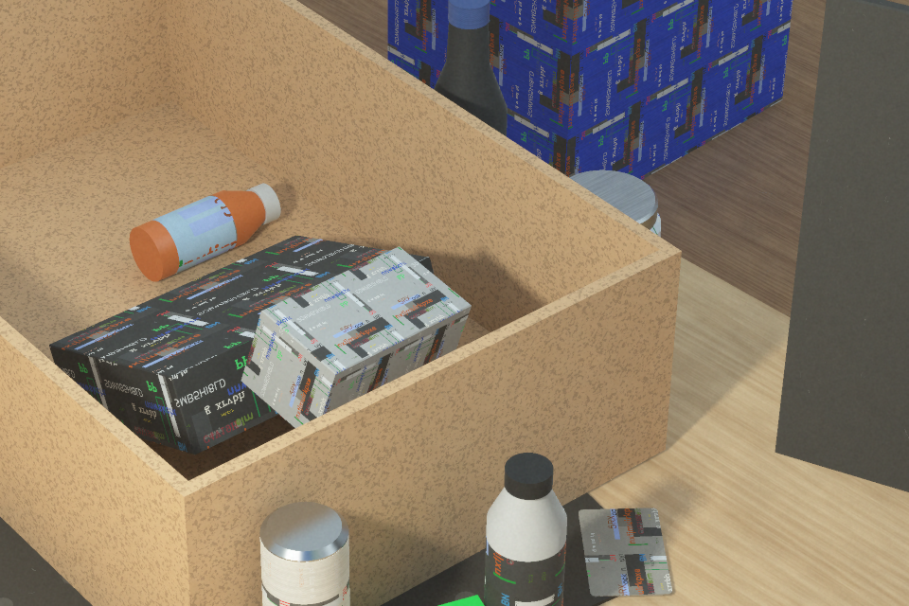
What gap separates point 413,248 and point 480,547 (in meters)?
0.313

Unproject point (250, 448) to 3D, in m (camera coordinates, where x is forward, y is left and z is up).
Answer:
(1.821, 0.142, -0.101)

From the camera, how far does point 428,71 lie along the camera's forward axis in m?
3.257

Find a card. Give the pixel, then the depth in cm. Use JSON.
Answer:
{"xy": [624, 552], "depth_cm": 174.2}

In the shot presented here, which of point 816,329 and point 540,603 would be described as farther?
point 540,603

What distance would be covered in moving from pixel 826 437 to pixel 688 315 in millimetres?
398

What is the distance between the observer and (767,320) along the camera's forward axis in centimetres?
196.0

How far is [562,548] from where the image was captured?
1627mm

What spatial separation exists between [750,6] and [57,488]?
179.3cm

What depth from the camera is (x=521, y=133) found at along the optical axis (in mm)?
3175

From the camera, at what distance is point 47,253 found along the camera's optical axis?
2.006 metres

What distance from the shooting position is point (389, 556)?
5.510 ft

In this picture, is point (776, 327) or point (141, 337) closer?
point (141, 337)

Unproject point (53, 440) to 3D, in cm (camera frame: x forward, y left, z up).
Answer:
(164.2, 25.2, -8.7)

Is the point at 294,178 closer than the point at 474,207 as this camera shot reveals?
No

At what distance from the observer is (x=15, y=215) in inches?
80.58

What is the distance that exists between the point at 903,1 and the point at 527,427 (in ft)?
6.842

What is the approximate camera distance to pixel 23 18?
2.042 metres
